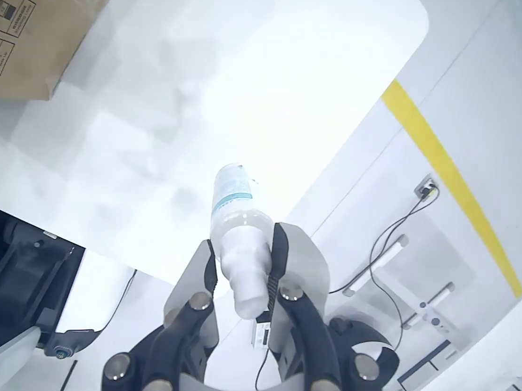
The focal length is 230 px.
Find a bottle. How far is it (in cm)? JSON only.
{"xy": [241, 232], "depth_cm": 11.3}
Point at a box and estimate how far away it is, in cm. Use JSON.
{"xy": [25, 61], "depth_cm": 19.8}
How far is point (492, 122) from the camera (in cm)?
119.1
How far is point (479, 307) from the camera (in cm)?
188.9
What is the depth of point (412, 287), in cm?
159.5
